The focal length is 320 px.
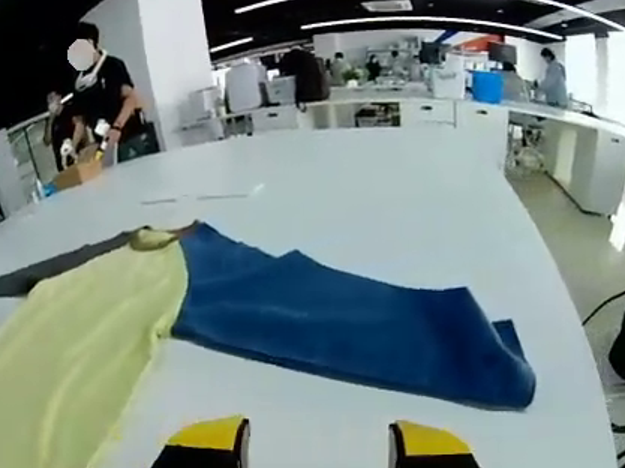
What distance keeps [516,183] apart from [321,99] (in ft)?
6.082

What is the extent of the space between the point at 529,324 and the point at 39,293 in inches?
24.25

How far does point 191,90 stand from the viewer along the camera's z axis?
311.1cm

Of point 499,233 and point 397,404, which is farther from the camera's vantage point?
point 499,233

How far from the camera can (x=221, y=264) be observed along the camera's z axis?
346mm

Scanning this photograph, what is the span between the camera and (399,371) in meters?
0.195

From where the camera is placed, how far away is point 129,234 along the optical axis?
47.4 cm

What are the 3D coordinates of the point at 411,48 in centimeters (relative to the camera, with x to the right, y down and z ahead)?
(186.6, -361.2, 516.8)

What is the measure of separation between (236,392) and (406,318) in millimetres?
143

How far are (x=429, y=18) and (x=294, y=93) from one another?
4.692 metres

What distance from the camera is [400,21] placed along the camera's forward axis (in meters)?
5.083

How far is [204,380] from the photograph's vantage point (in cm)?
21.2

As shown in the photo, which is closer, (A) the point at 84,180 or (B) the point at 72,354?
(B) the point at 72,354

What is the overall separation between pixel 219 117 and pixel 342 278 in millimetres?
2811

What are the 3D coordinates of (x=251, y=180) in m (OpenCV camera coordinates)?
(-0.124, -0.109, 0.631)

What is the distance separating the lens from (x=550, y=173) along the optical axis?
2584 millimetres

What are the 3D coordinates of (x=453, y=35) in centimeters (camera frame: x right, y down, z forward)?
(265.4, -390.4, 481.3)

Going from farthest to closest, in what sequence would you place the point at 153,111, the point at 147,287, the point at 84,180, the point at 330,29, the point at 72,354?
the point at 330,29
the point at 153,111
the point at 84,180
the point at 147,287
the point at 72,354

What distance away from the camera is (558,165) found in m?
2.399

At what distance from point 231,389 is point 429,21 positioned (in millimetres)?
6830

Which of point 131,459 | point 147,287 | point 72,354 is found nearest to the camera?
point 131,459

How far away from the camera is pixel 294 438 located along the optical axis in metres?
0.163

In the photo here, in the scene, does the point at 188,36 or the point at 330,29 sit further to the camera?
the point at 330,29
